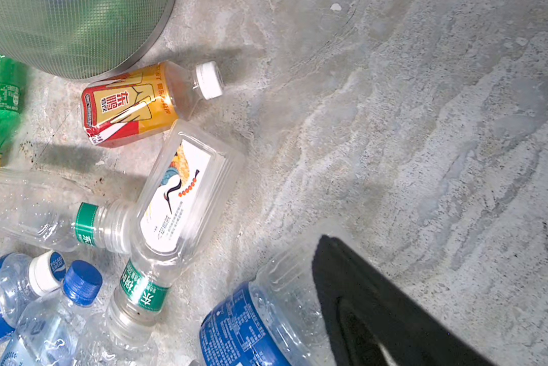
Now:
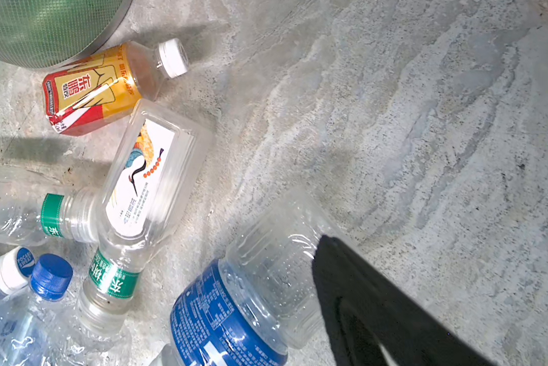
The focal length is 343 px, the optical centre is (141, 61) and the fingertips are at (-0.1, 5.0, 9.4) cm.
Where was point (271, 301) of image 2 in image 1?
[303, 330]
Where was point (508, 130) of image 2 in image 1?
out of view
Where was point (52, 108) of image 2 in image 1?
[90, 120]
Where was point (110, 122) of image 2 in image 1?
[144, 137]
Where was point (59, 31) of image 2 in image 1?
[98, 46]
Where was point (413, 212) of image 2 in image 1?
[447, 253]
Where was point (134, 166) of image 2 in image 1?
[170, 184]
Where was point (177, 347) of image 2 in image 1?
[206, 364]
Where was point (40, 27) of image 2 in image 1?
[80, 41]
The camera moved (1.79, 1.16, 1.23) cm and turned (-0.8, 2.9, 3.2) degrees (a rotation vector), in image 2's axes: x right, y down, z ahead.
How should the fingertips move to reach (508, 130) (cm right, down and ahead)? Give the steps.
Same point in image 1: out of view, so can't triangulate
Estimated depth ~ 22.1 cm
Right of the camera ~ 23.6 cm
Down from the camera ~ 4.2 cm
Offset = (right, down, depth) - fingertips = (23.6, 4.2, 22.1) - (-0.1, 5.0, 9.4) = (23.7, -0.8, 12.7) cm
Between the fingers? no
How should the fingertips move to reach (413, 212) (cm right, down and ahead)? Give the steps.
Same point in image 1: (447, 253)
Lens distortion: small
With the camera's turn undone = (447, 253) rotated by (0.8, -2.9, -3.2) degrees = (425, 223)
Disparity in x = 425 - 413 = 12 px
Pixels from centre = 425 - 141 = 284 px
Depth = (focal length * move right - pixels from centre * move ahead) / disparity = (343 * 1.79 - 284 * 1.23) / 12 = (613.97 - 349.32) / 12 = 264.65 / 12 = 22.1 cm
Right of the camera ~ 17.5 cm
Down from the camera ~ 9.1 cm
Offset = (right, down, depth) - fingertips = (17.5, 9.1, 22.1) - (-0.1, 5.0, 9.4) = (17.6, 4.1, 12.7) cm
Between the fingers? no
